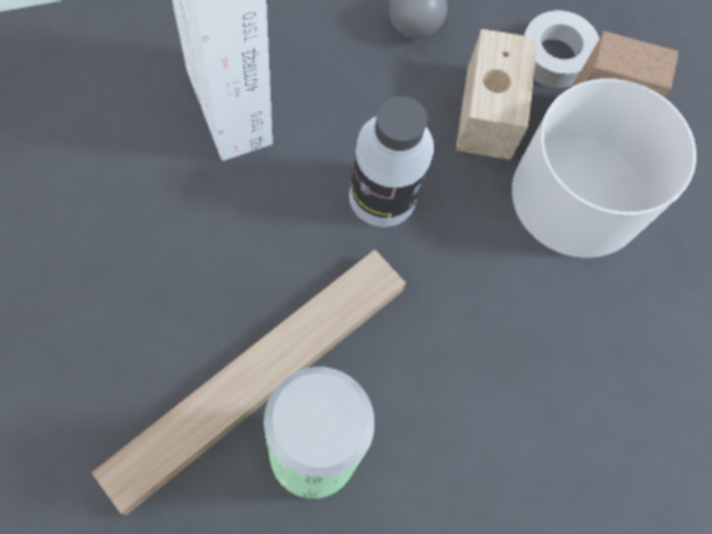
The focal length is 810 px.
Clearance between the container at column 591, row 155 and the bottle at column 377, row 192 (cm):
6.8 cm
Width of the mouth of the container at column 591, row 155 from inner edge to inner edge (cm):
9.3 cm
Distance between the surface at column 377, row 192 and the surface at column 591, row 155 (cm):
17.6 cm
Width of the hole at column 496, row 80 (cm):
2.0 cm
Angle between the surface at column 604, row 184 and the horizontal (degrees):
0 deg
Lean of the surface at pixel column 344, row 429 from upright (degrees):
90 deg
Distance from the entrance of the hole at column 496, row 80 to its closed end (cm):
1.5 cm
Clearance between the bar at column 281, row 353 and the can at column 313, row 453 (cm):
1.9 cm
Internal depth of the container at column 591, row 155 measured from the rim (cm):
7.2 cm
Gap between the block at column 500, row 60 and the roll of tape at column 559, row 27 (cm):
0.5 cm
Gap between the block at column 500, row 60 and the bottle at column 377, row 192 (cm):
4.2 cm
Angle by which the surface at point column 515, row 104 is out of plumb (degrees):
90 deg
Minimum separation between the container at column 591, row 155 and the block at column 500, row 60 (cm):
0.7 cm
